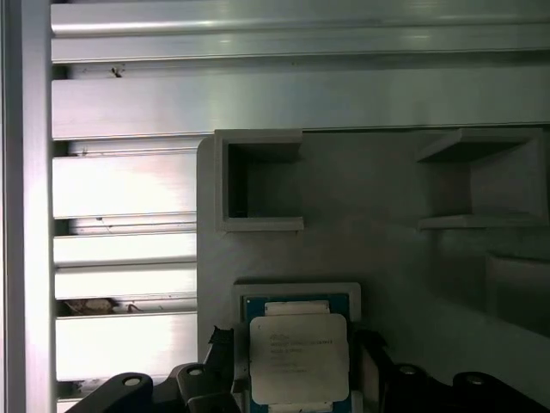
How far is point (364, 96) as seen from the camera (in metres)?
0.17

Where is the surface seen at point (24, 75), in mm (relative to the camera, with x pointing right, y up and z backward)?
(-127, 70, -172)

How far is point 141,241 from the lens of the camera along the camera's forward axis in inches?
6.69

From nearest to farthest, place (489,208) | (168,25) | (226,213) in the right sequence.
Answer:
(226,213) → (489,208) → (168,25)

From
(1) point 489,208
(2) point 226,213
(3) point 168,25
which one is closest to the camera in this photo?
(2) point 226,213

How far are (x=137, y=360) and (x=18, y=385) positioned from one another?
5.8 cm

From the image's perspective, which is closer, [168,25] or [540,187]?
[540,187]

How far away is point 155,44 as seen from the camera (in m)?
0.17

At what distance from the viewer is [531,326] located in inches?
5.59

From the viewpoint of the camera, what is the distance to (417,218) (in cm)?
16.6

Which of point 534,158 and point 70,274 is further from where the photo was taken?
point 70,274

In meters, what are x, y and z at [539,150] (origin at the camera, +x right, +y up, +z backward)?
(0.102, 0.024, -0.129)

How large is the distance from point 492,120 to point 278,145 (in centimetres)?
12.1

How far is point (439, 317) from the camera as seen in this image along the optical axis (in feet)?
0.54

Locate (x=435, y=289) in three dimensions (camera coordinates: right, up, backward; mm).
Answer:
(79, -38, -165)

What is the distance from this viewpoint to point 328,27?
17.7 cm

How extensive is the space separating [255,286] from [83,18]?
0.533ft

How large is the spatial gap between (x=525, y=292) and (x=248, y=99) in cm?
15.4

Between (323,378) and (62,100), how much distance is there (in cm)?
18.4

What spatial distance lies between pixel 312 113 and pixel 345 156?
0.03 meters

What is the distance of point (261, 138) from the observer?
12.9cm

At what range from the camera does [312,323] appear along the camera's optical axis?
0.488ft

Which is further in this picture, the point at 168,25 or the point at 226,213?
the point at 168,25
